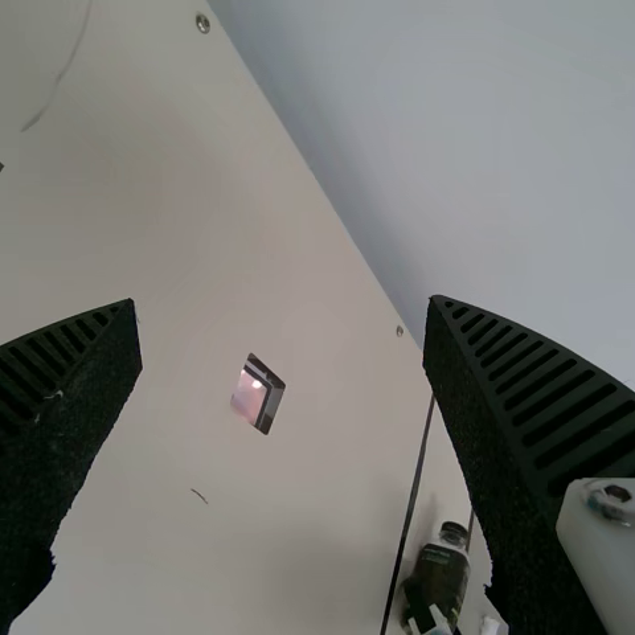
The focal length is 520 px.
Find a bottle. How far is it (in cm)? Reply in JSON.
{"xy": [441, 570], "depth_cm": 64.6}
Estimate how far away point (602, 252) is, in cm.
54.7
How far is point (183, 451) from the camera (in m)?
0.384
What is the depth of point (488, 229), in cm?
57.2
